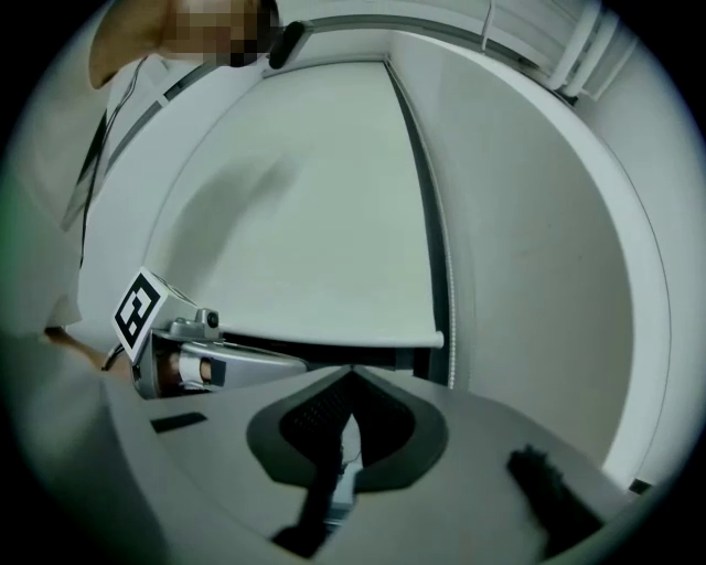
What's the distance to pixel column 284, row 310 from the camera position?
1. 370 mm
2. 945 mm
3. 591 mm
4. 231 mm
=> 4.
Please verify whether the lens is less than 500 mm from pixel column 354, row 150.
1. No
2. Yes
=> 2.
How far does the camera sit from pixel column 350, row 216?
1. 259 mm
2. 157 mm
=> 1.
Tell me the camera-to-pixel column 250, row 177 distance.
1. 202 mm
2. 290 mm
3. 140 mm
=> 2.
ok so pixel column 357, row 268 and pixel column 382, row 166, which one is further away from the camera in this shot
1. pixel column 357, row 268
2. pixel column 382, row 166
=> 2.
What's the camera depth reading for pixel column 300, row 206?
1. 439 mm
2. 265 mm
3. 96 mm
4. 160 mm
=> 2.
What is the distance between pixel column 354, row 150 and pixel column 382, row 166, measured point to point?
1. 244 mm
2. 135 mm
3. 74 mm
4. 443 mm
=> 3.
